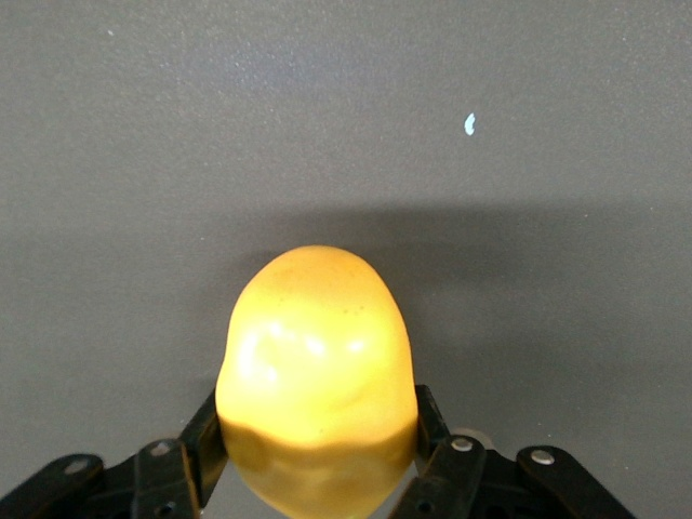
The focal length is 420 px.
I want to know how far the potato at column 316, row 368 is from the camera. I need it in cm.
11.4 centimeters.
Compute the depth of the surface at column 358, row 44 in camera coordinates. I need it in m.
0.141 meters.
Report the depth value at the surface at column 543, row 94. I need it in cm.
14.4 centimeters.
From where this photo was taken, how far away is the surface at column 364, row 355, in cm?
11.6 centimeters.
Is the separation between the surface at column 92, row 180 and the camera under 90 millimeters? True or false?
False.
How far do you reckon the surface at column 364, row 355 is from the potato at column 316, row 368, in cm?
1.4 centimeters.
